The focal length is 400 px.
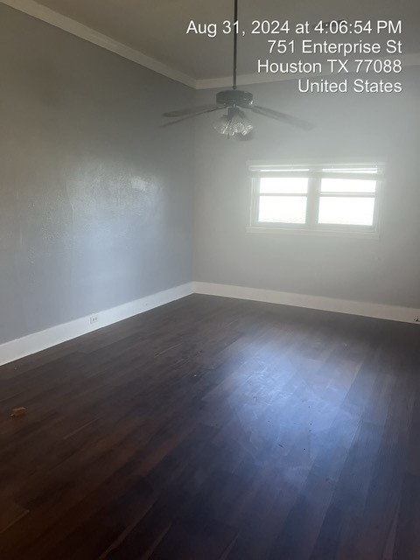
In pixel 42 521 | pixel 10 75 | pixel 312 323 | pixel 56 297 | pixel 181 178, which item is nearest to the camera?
pixel 42 521

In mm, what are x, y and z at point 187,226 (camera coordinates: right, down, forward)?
(-329, -792, 5918)

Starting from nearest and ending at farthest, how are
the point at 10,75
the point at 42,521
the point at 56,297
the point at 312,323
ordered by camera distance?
1. the point at 42,521
2. the point at 10,75
3. the point at 56,297
4. the point at 312,323

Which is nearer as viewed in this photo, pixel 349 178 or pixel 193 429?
pixel 193 429

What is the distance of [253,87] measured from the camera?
17.4 feet

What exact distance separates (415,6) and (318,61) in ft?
4.66

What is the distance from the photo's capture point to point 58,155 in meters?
3.74

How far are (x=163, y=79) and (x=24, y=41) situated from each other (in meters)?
1.99

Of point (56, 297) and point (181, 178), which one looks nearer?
point (56, 297)

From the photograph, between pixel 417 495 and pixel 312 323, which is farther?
pixel 312 323

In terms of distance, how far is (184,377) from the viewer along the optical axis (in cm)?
327

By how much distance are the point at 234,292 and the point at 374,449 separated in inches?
146

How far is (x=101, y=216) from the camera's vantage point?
4.33 metres

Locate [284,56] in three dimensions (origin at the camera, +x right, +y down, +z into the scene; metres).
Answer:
(0.83, -2.48, 4.46)

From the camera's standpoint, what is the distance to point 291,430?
2.56 meters

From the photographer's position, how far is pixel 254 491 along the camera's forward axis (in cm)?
202

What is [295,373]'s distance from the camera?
3.40 meters

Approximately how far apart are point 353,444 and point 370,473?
256 mm

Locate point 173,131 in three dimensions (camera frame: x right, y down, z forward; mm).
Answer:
(-484, -1975, 5352)

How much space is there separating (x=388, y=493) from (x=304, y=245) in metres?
3.70

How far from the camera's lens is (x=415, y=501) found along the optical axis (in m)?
1.97

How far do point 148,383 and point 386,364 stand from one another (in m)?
2.13

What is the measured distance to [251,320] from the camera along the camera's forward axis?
482 cm
